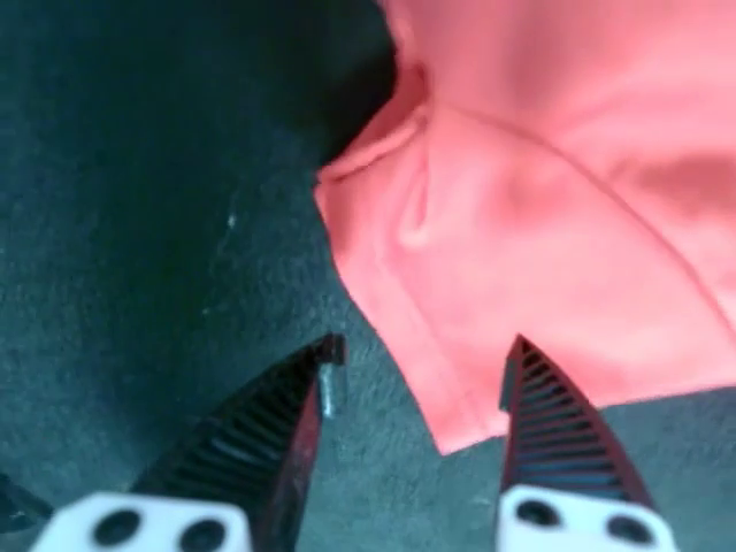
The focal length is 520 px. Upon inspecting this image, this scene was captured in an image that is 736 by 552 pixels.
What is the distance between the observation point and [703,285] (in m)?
0.166

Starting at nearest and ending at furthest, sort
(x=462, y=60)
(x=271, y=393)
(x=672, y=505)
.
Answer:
(x=271, y=393) < (x=462, y=60) < (x=672, y=505)

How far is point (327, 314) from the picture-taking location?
0.179 metres

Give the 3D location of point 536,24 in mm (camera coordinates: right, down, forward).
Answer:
(45, -63, 136)

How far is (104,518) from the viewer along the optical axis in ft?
0.241

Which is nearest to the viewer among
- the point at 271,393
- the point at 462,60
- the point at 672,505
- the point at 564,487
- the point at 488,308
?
the point at 564,487

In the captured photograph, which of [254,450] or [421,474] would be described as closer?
[254,450]

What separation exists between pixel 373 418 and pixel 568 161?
0.114 meters

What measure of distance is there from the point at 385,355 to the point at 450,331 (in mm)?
25

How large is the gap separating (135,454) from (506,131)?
0.606 feet

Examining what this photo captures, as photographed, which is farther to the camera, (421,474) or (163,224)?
(421,474)

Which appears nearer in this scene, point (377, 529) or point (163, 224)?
point (163, 224)

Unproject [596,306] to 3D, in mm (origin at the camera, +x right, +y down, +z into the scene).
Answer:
(77, 12, 172)

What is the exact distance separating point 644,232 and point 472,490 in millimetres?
122

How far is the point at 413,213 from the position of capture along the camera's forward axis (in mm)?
159

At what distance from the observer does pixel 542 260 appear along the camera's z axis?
164mm

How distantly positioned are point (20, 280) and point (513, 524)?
172 millimetres

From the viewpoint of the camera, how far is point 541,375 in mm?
111

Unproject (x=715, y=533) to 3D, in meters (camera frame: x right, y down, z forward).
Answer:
(0.152, 0.113, 0.222)

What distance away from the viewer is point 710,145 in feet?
0.487

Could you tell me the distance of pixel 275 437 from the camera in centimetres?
9.5

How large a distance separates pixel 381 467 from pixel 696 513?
0.133 metres

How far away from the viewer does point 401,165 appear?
0.499ft
